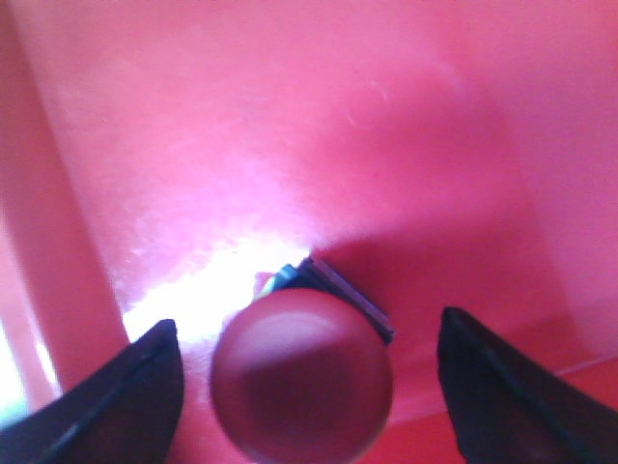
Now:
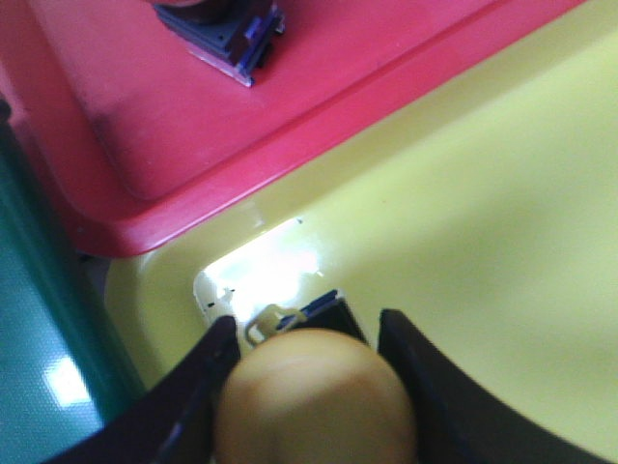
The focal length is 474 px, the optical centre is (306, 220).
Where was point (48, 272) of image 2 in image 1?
out of view
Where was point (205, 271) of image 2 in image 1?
out of view
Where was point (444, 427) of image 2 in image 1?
on the gripper
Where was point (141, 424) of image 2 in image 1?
on the gripper
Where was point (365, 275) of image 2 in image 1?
out of view
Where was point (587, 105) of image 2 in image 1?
out of view
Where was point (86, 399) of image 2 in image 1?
out of view
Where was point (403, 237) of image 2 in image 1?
out of view
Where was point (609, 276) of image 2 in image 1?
out of view
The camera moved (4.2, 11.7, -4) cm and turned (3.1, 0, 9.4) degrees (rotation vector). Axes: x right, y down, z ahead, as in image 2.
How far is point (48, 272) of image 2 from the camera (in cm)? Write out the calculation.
Match in image 1: out of view, so can't triangulate
Estimated depth ≈ 14.4 cm
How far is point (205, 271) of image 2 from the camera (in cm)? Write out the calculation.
Match in image 1: out of view, so can't triangulate
Estimated depth ≈ 20.3 cm
